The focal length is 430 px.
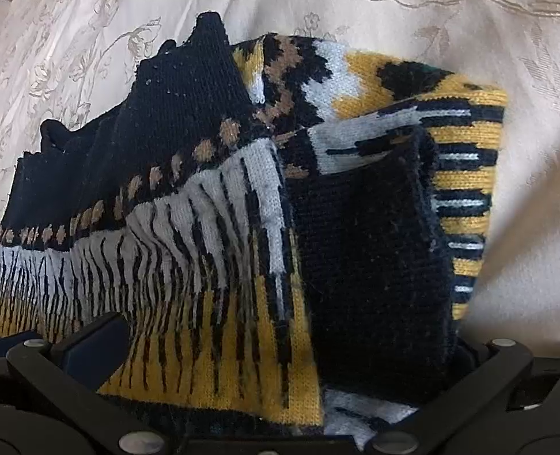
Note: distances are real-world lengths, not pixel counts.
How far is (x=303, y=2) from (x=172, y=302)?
0.419ft

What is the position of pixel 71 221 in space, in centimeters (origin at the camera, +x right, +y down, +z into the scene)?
(-11.9, -0.3, 22.6)

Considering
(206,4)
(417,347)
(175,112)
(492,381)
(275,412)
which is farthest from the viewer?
(206,4)

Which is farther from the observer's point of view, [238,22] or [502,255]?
[238,22]

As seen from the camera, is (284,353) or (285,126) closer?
(284,353)

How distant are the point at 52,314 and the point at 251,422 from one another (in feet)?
0.55

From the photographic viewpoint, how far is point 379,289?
10.0 centimetres

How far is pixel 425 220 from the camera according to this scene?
94 mm

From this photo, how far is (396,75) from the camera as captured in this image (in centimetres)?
12.1

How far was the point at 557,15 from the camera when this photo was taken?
0.286 ft

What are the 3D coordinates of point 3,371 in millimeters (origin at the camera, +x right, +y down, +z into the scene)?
(-60, 32, 76)

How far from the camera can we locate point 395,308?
96 mm

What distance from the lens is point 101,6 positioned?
1.107ft

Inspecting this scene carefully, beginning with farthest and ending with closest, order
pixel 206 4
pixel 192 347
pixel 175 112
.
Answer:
pixel 206 4 > pixel 175 112 > pixel 192 347

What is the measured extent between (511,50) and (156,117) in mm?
145

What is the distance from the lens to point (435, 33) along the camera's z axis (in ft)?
0.38

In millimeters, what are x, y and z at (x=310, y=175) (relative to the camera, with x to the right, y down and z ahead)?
(9, -15, 127)

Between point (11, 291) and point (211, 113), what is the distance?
0.26 metres

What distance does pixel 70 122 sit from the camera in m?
0.31

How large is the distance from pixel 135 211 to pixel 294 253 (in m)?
0.09

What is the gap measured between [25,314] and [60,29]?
347 millimetres

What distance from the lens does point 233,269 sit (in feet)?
0.44

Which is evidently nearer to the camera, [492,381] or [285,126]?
[492,381]
